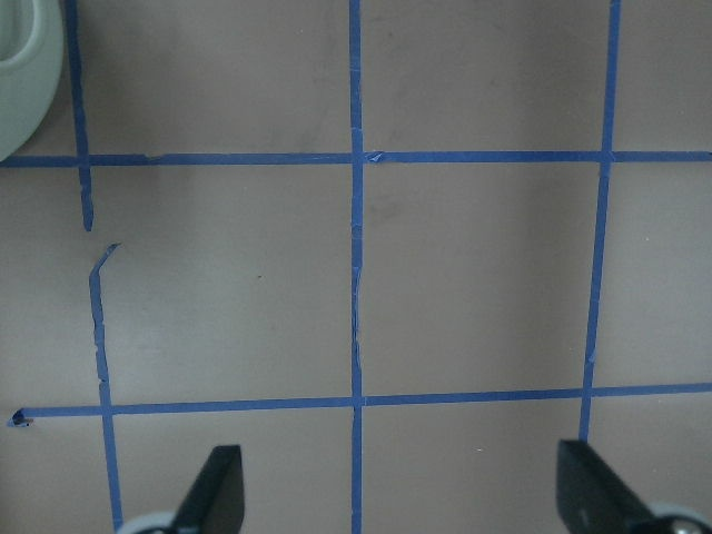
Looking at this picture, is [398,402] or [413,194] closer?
[413,194]

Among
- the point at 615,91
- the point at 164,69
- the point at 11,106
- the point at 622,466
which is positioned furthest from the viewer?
the point at 622,466

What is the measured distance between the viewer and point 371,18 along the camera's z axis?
0.45 meters

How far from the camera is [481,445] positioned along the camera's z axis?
0.54 metres

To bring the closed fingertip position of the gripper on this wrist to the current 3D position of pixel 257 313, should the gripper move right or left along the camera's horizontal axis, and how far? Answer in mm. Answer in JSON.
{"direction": "left", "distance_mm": 108}

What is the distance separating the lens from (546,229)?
0.50 m

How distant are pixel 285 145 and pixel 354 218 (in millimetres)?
92

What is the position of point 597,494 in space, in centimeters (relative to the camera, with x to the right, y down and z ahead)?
(5.6, 5.3, 12.0)

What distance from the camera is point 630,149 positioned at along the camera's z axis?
48.9 cm

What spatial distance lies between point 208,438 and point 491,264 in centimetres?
32.9

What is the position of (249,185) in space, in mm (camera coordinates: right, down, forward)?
(-98, -76, 473)

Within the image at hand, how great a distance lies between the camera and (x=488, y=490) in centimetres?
54.7

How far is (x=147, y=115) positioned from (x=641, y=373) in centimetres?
54.4

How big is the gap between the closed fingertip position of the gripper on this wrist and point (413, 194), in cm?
35.0

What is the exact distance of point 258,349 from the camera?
19.76 inches

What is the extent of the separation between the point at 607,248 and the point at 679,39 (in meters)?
0.20

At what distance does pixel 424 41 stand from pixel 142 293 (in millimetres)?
346

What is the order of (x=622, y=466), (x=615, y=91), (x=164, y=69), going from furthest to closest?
(x=622, y=466), (x=615, y=91), (x=164, y=69)

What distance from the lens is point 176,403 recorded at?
1.660 feet

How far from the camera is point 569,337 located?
521mm

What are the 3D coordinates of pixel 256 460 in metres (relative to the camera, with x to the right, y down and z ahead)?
(-0.102, 0.194, 0.523)

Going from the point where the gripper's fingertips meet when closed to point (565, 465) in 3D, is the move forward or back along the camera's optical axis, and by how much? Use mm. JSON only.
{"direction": "back", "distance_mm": 21}

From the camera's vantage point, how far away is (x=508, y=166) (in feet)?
1.59

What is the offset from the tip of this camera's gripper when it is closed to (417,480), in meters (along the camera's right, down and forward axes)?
(0.051, 0.163, 0.379)

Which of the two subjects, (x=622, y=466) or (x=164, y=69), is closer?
(x=164, y=69)

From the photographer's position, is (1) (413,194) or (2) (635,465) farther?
(2) (635,465)

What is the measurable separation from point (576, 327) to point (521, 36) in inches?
11.18
